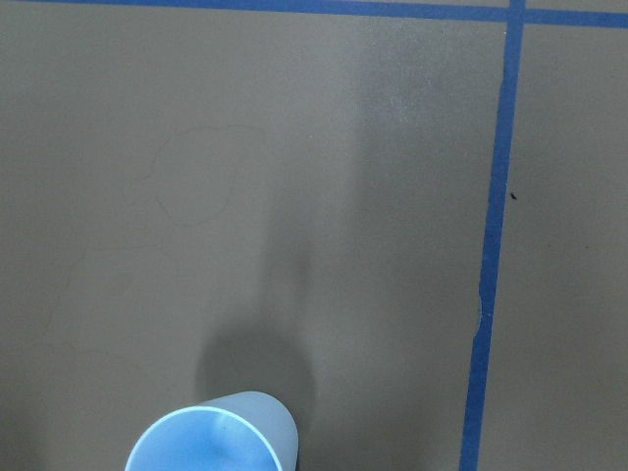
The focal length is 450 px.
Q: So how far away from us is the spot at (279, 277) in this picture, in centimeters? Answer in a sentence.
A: The spot at (279, 277) has a depth from the camera of 29 cm.
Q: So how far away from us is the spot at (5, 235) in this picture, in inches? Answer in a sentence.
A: From the viewpoint of this photo, the spot at (5, 235) is 13 in away.
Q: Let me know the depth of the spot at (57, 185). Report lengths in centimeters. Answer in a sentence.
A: From where the picture was taken, the spot at (57, 185) is about 32 cm away.
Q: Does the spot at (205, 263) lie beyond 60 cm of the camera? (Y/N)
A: N
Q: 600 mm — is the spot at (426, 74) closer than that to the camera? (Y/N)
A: Y
